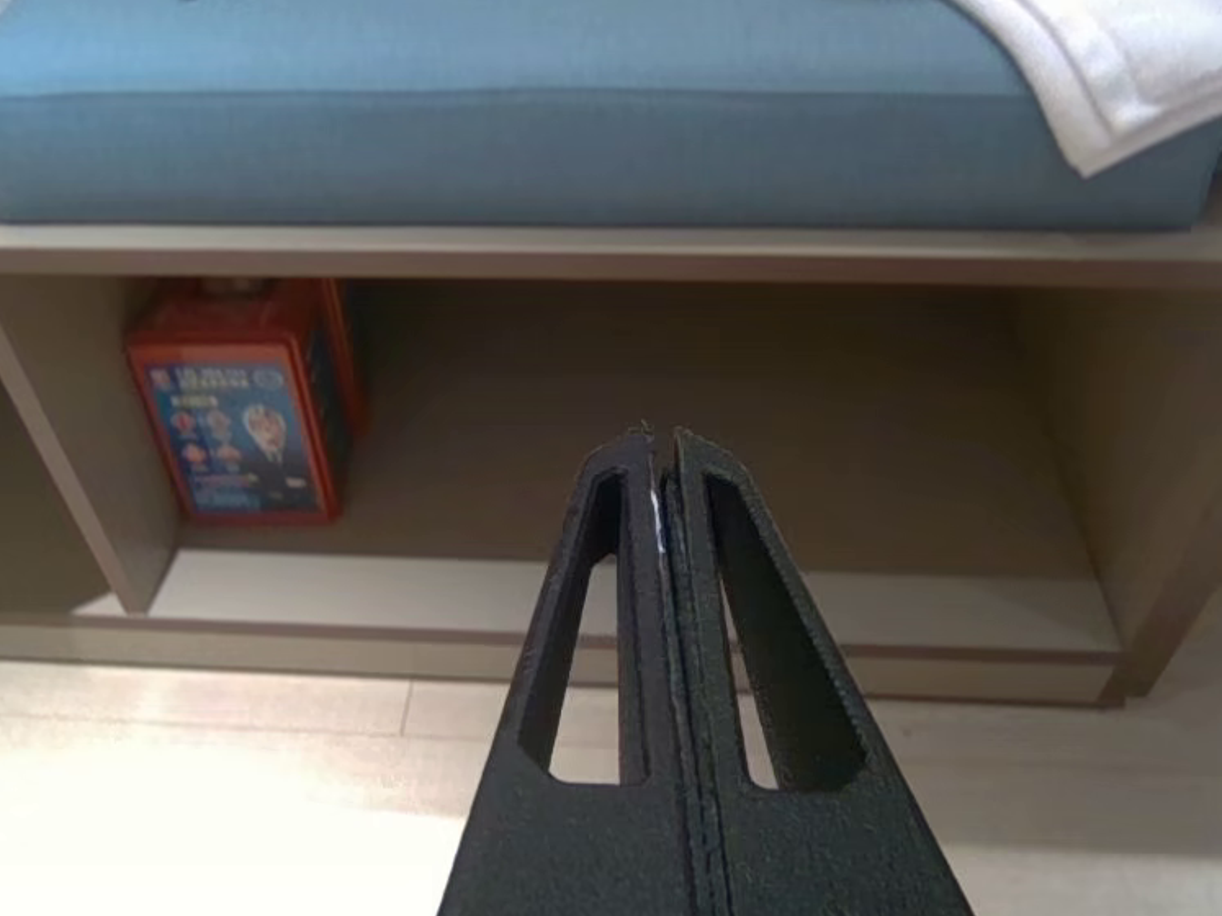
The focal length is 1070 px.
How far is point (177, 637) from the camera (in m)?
0.883
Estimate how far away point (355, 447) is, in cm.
98.9
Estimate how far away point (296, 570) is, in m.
0.896
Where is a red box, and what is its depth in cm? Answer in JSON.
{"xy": [239, 363], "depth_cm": 81.5}
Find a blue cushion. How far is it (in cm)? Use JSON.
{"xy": [566, 69], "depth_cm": 56.2}
